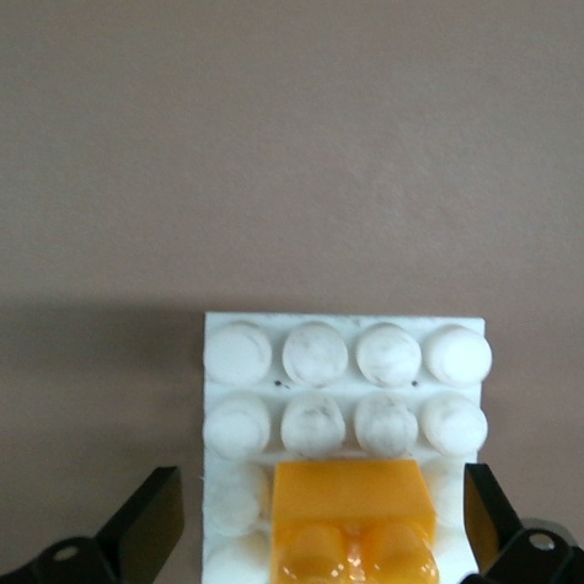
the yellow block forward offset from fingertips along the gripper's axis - 6 mm
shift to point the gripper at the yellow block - right: 10 mm, down: 22 mm
